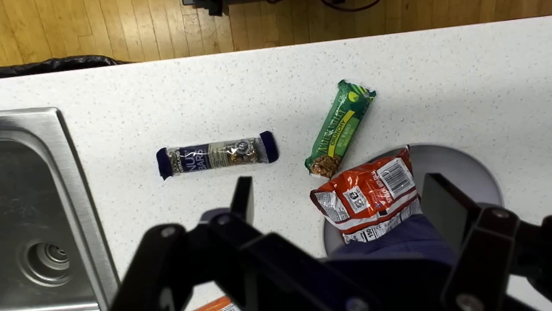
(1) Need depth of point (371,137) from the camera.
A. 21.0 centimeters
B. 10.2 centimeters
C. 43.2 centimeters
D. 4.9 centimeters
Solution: C
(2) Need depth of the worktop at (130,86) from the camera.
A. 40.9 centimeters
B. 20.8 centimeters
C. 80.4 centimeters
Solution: A
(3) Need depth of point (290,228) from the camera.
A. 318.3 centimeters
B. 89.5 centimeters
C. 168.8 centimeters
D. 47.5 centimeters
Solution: D
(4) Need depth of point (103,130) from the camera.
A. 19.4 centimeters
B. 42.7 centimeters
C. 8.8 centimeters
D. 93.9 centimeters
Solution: B
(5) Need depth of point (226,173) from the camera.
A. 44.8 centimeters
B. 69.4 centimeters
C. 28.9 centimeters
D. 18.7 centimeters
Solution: A
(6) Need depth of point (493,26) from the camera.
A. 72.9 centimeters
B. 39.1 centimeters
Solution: B
